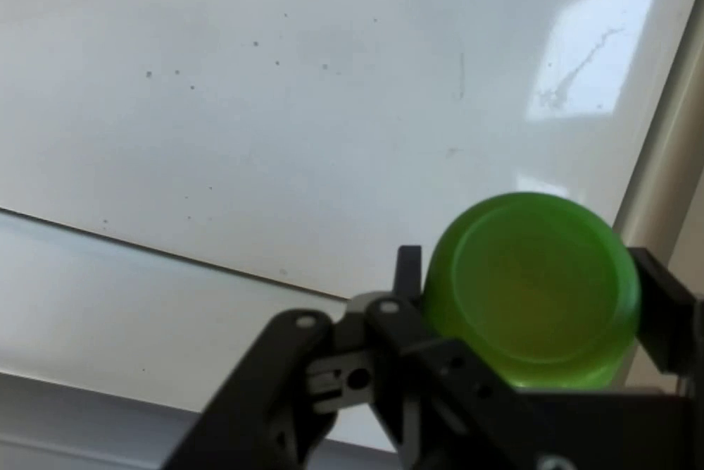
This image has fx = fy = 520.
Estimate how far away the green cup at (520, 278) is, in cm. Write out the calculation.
True size ≈ 5.7 cm
Opposite edges: (444, 233), (630, 345)
Size in the image = √((630 − 444)² + (345 − 233)²) = 217 px
Distance = focal length × true size / size in the image = 520 × 5.7 / 217 = 13.7 cm
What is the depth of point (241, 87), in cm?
27.7
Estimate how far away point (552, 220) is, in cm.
14.5
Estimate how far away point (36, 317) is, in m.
0.282
